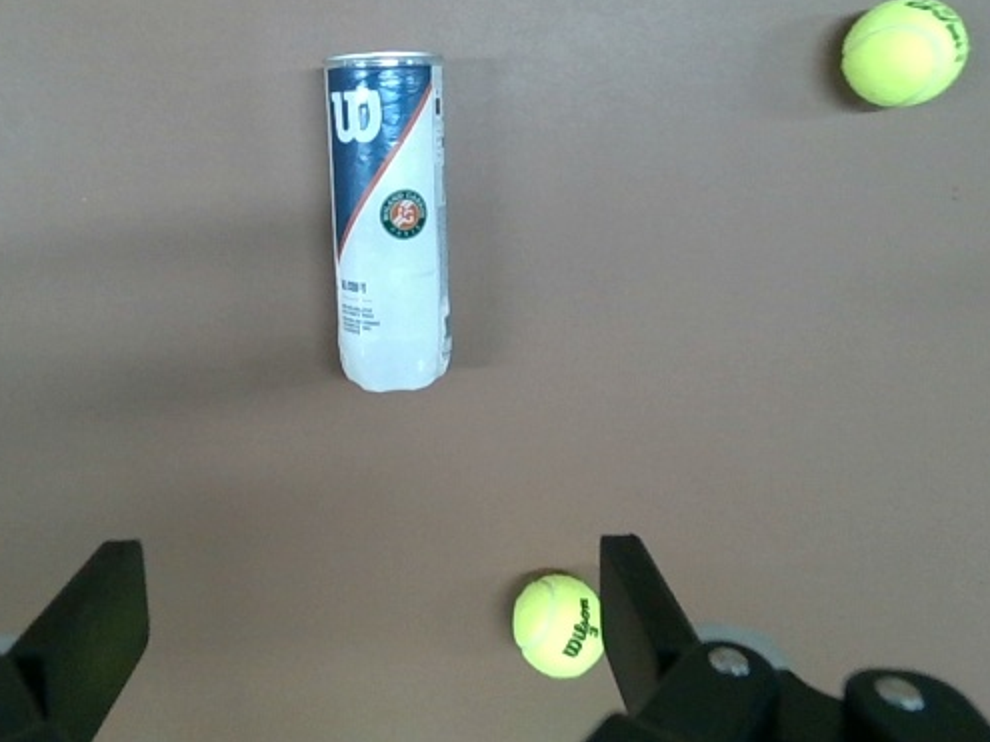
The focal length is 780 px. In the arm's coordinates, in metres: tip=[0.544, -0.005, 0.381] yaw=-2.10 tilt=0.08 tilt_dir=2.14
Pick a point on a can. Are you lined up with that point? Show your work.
Can: pixel (387, 145)
Where the gripper would land: (419, 270)
Offset right in the image: about -0.018 m
Offset up in the image: about 0.076 m
Image right, in the arm's axes = (cos(yaw), sin(yaw)) = (cos(-2.10), sin(-2.10)) = (-0.505, -0.863)
Image up, in the arm's axes = (-sin(yaw), cos(yaw)) = (0.863, -0.505)
Move = offset right * image right + offset up * image up = -0.018 * (-0.505, -0.863) + 0.076 * (0.863, -0.505) = (0.075, -0.023) m
Target = tip + move = (0.544, -0.005) + (0.075, -0.023) = (0.619, -0.028) m
Distance to move = sqrt(0.075^2 + (-0.023)^2) = 0.078 m
Lined up (within 0.02 m)? 0.078 >= 0.02, so no
